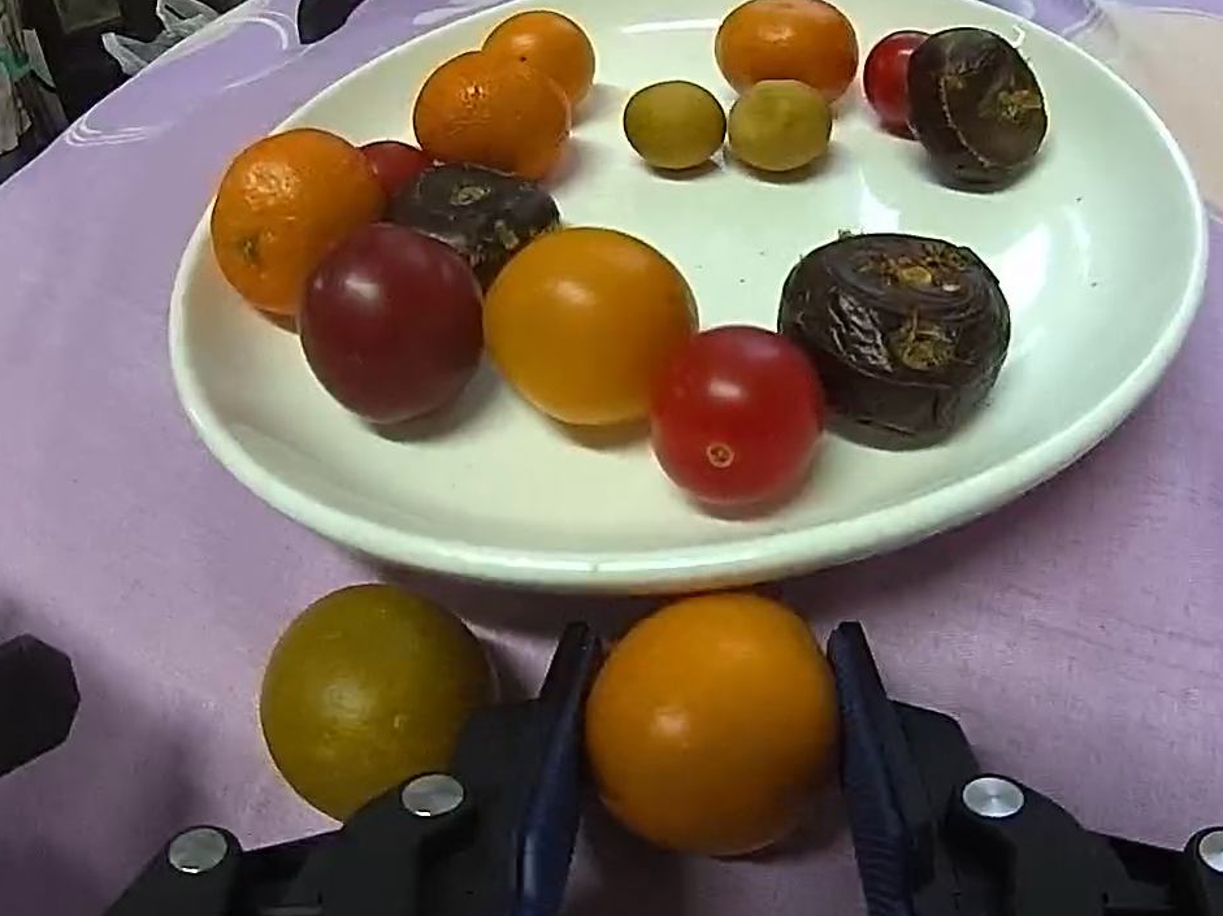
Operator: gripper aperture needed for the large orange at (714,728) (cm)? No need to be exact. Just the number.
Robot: 3
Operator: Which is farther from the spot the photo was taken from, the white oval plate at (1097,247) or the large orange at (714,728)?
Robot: white oval plate
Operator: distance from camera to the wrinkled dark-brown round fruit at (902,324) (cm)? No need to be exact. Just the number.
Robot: 13
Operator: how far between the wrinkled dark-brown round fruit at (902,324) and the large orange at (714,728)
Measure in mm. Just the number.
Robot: 74
